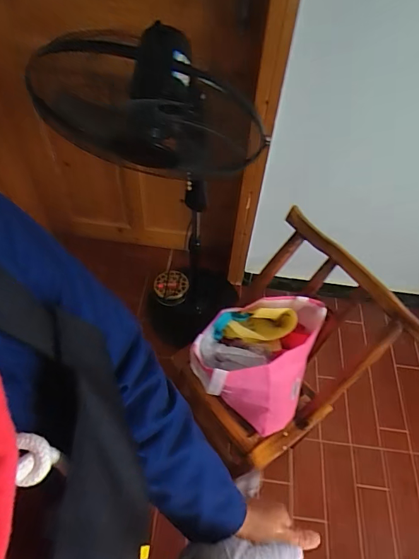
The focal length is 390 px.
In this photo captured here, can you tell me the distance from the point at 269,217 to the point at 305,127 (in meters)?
0.443

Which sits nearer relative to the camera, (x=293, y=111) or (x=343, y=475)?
(x=293, y=111)

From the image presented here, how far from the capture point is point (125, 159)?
2.720 feet

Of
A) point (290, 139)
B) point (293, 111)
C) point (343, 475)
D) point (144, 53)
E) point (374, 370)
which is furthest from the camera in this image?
point (374, 370)

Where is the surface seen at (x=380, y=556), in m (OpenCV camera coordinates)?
(0.484, 0.784, 1.104)

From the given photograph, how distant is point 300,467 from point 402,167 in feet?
3.098

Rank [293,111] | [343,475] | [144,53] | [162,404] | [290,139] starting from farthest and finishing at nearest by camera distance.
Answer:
[343,475]
[290,139]
[293,111]
[144,53]
[162,404]

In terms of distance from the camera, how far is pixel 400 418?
52.80 inches

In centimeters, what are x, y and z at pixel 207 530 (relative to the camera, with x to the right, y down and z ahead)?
(-0.2, 26.6, 41.3)

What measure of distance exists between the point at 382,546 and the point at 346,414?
1.211 ft

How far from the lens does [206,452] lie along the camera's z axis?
1.368ft

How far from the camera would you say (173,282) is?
1.553 metres

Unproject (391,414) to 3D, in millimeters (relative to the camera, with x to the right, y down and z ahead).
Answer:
(626, 463, 1343)

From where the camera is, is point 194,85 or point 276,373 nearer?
point 194,85

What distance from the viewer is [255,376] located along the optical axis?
2.671 ft

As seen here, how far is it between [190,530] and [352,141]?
0.862 meters

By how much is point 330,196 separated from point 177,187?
1.869ft

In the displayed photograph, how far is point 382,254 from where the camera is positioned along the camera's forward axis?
4.448 feet

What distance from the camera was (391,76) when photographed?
0.684 m

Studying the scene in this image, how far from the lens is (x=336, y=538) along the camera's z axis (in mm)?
1130

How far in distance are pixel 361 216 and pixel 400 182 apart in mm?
227

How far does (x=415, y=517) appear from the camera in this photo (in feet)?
3.834

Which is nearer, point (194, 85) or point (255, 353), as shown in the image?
point (194, 85)
